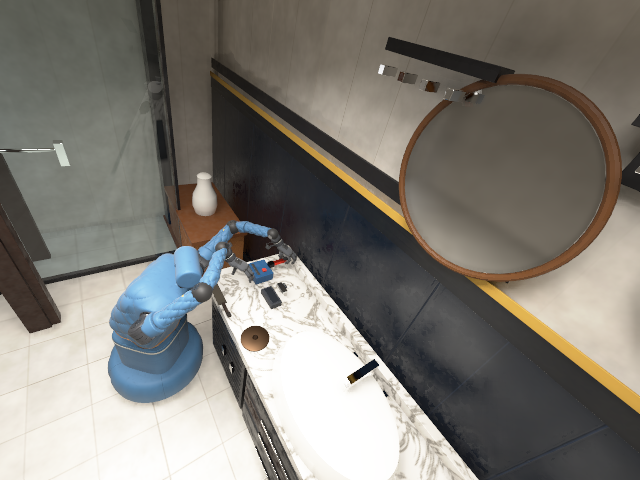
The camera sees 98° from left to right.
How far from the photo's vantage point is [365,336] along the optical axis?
1.62m

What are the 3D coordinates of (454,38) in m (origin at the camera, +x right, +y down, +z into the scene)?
(0.471, -0.706, 0.985)

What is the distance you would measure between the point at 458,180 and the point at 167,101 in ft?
6.71

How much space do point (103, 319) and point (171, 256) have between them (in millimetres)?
1191

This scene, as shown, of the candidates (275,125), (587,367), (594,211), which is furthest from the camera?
(275,125)

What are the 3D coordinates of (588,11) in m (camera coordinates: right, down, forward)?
(0.688, -0.586, 0.720)

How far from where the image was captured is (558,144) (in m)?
0.72

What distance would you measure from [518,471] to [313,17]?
226.3 centimetres

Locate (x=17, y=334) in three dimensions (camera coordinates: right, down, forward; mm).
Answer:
(-2121, 663, 1970)

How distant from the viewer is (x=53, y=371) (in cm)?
184.4

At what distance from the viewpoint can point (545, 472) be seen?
0.98m

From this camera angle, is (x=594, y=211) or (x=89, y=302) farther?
(x=89, y=302)

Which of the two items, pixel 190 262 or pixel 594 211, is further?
pixel 190 262

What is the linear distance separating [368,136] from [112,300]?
7.852ft

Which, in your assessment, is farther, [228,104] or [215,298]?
[228,104]

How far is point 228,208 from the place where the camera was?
2.76m

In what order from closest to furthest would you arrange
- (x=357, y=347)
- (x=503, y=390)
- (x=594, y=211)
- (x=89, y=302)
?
(x=594, y=211)
(x=503, y=390)
(x=357, y=347)
(x=89, y=302)

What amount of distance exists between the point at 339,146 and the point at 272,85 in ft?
3.00

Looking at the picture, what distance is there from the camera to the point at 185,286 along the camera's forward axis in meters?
1.37

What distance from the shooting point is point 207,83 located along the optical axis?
2725 mm

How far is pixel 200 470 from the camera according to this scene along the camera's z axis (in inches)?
63.86

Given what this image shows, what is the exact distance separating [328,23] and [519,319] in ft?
5.23

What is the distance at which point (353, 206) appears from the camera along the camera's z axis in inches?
57.71
